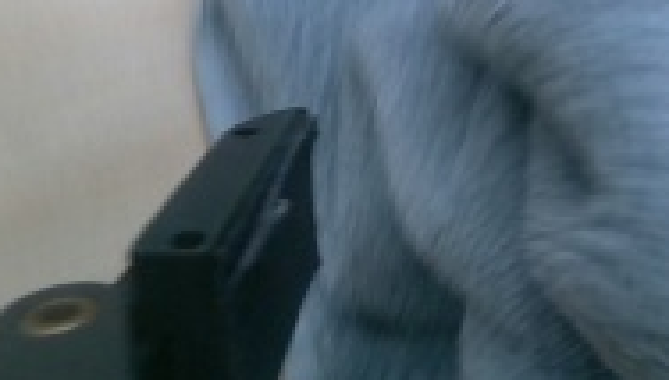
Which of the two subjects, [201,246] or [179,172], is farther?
[179,172]

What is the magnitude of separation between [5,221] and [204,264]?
9.1 centimetres

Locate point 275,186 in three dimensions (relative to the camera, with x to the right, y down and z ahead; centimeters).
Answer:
(-0.6, -0.1, 8.9)

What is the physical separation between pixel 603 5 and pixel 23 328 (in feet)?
0.23

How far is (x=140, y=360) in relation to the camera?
0.230 ft

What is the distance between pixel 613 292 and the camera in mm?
80

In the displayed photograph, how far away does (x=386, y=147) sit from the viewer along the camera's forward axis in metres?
0.12

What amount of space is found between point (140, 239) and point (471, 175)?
0.04 meters

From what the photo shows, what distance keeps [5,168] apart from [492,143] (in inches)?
3.87

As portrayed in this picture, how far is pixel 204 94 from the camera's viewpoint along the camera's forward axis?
169 millimetres

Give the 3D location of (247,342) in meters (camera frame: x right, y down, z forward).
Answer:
(-0.008, 0.015, 0.080)

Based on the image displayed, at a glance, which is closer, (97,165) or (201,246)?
(201,246)

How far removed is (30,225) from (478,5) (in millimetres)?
95

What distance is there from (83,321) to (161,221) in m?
0.01

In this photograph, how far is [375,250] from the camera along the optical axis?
5.02 inches

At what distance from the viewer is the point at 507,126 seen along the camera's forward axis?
0.336 feet

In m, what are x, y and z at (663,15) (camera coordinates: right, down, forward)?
(0.040, -0.021, 0.087)

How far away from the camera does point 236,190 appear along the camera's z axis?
0.279 ft

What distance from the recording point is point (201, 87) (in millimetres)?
171

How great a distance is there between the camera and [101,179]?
15.7 cm
